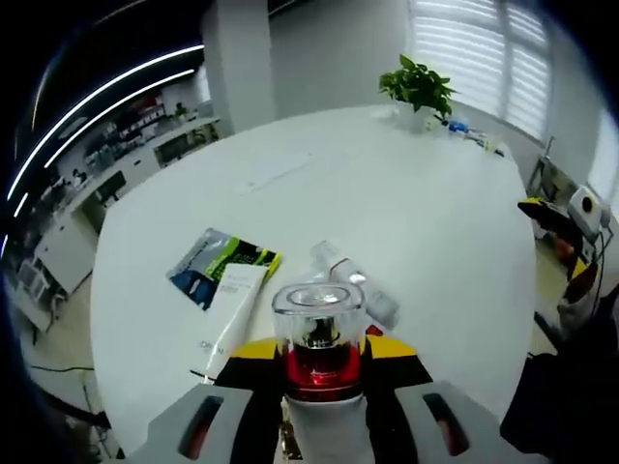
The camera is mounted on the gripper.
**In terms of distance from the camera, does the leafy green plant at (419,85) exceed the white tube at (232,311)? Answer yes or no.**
yes

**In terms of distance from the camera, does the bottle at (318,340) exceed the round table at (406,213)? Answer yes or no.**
no

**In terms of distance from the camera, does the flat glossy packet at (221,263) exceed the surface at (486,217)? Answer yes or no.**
no

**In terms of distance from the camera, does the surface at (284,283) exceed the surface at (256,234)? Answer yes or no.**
no

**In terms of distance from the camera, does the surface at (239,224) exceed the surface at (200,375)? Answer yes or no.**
yes

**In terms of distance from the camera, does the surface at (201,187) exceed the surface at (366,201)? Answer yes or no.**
yes

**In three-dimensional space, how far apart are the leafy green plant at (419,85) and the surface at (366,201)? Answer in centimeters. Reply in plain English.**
The Euclidean distance from the leafy green plant at (419,85) to the surface at (366,201) measures 74.7 centimetres.

